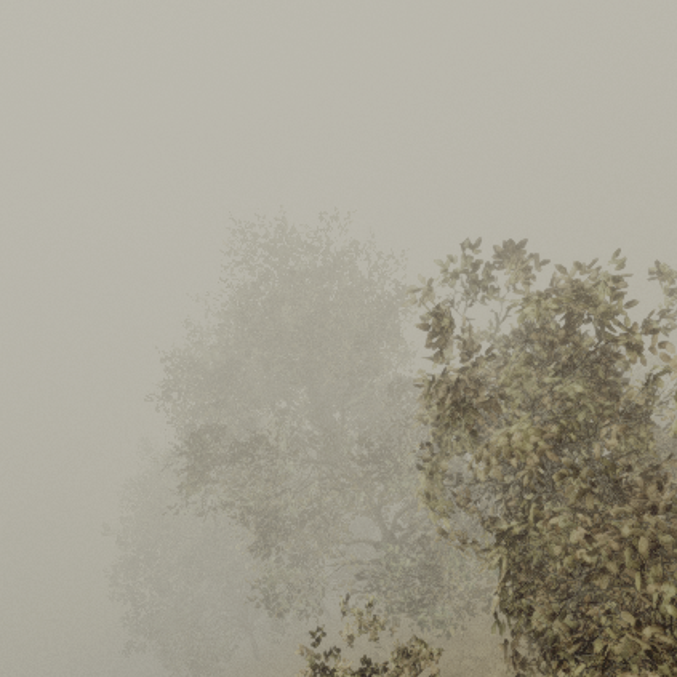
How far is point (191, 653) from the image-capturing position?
31513 mm

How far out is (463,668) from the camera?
13982 millimetres

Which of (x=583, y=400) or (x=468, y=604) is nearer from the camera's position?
(x=583, y=400)

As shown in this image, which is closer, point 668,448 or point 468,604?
point 668,448

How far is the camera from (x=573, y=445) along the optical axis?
6.94 m

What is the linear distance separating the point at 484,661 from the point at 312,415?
38.8 feet

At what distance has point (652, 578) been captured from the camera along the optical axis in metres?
5.16

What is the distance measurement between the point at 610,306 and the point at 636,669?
389 cm

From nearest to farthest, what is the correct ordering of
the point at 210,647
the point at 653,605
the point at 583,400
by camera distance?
the point at 653,605 < the point at 583,400 < the point at 210,647

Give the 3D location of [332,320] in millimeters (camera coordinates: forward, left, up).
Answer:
(18810, 223, 522)

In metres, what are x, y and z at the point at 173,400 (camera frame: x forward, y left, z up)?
(22.47, 7.25, -2.89)

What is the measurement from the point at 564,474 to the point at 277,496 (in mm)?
13752

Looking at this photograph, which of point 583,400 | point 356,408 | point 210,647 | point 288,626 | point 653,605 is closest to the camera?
point 653,605

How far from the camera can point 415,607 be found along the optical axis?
52.3ft

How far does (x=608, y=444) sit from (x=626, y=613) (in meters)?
1.70

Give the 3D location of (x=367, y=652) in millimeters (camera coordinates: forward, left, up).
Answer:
(21932, -1298, -14148)

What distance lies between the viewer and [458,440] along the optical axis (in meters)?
8.07

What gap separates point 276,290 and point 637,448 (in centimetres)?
1480

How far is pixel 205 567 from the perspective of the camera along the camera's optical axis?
108ft

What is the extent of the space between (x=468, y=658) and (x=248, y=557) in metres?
22.9

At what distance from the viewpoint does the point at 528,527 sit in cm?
668

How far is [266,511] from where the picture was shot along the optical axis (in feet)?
58.3
